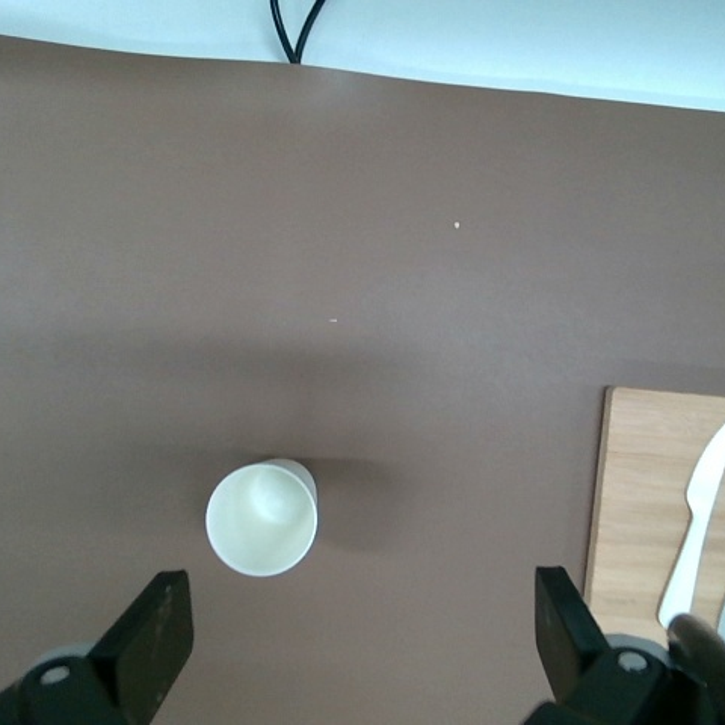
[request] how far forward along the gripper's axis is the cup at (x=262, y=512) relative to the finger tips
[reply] 12.0 in
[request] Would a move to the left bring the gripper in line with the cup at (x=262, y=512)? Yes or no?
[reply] yes
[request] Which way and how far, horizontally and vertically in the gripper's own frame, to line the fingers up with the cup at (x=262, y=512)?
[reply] left by 3.9 in; down by 3.8 in
